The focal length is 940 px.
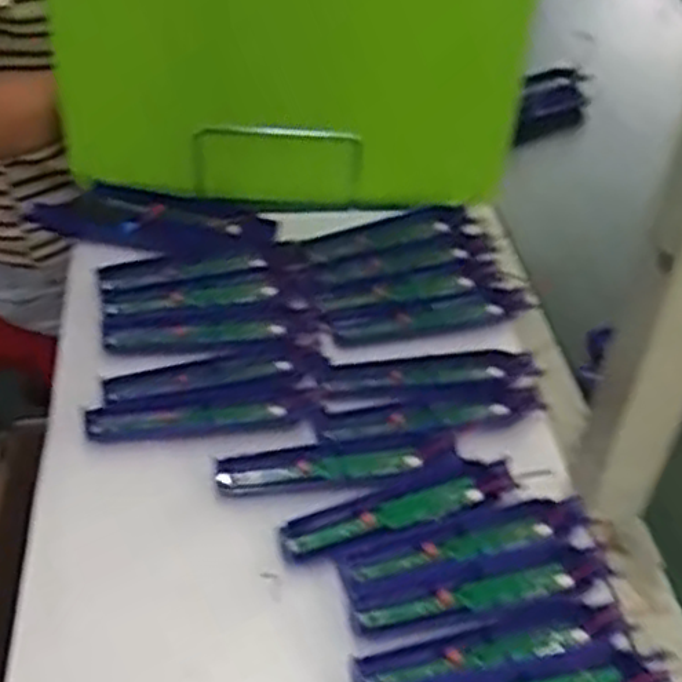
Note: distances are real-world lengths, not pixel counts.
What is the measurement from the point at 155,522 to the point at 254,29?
449 millimetres

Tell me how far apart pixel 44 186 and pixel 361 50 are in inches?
16.38

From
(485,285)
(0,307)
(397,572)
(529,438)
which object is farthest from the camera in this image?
(0,307)

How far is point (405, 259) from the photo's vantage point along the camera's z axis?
0.854 metres

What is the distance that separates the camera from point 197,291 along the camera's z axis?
78.8 cm

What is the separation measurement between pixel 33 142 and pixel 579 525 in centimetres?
68.3

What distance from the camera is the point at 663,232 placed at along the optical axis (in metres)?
0.520

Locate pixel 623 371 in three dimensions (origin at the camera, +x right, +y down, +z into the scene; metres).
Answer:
(0.171, 0.020, 0.579)

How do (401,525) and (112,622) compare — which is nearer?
(112,622)

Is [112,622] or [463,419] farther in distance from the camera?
[463,419]

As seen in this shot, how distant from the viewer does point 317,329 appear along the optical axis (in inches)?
29.91

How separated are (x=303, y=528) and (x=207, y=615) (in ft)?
0.280

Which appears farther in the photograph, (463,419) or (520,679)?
(463,419)

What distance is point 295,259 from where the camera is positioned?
0.834 metres

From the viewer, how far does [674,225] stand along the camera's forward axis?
0.513 m

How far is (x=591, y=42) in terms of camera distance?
1445 millimetres

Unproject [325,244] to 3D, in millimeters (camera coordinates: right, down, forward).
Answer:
(-14, -84, 860)

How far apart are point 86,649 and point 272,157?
0.524 meters

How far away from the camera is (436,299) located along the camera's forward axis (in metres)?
0.811

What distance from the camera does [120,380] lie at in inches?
27.24

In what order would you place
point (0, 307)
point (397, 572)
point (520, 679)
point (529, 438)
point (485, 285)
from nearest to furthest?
point (520, 679), point (397, 572), point (529, 438), point (485, 285), point (0, 307)

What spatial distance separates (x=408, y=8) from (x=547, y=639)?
1.701 feet

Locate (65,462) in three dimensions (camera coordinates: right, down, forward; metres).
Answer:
(-0.188, 0.083, 0.627)
